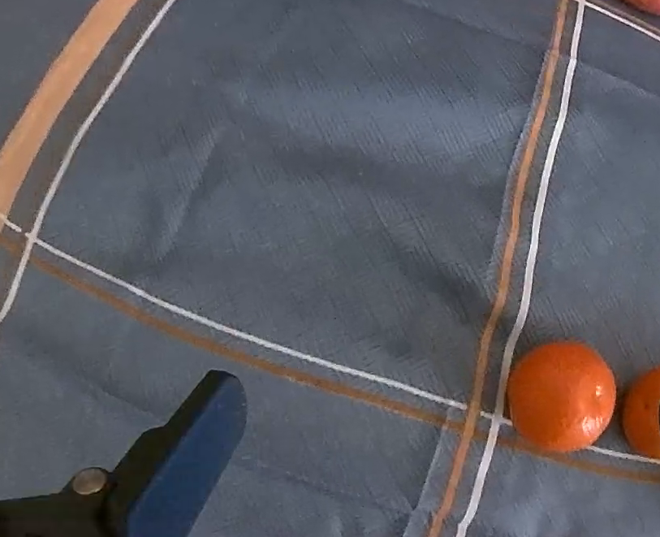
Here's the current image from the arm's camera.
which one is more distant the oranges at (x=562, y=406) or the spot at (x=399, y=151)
The spot at (x=399, y=151) is further away.
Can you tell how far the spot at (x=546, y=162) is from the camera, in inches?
Depth: 7.3 inches.
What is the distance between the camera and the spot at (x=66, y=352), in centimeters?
17.0 centimeters from the camera.
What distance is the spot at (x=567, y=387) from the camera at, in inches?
Roughly 5.5 inches.
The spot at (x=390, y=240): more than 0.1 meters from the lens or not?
yes
